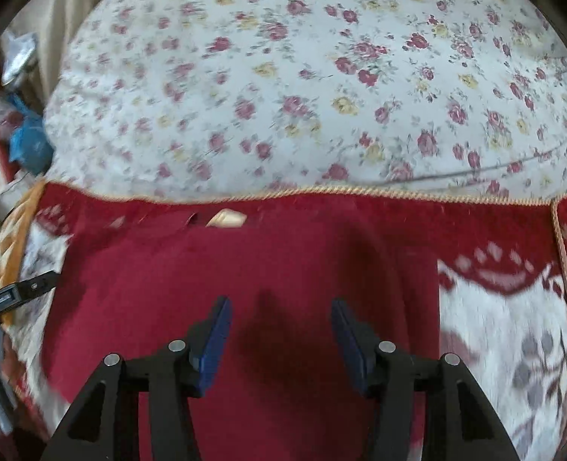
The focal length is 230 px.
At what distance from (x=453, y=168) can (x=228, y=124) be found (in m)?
0.28

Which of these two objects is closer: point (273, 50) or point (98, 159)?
point (273, 50)

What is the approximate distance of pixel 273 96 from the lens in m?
0.24

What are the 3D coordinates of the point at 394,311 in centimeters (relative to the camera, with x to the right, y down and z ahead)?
(7.3, 5.3, 13.3)

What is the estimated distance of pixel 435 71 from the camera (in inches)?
7.28

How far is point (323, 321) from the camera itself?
139 millimetres

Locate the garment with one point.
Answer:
(246, 283)

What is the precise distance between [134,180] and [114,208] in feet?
0.27

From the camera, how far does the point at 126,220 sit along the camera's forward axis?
12.59 inches

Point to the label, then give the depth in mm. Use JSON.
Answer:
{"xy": [227, 219], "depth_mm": 255}

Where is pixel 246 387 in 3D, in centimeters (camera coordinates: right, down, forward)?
(-2.2, 9.4, 11.4)

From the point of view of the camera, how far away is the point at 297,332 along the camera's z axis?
0.14 meters

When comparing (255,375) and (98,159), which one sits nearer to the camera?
(255,375)

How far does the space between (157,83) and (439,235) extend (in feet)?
1.47

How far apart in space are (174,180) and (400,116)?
328mm

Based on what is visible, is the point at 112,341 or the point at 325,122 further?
the point at 325,122

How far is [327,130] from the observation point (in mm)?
244

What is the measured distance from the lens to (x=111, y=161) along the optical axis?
0.35 metres

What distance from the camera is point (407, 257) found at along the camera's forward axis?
0.17 meters
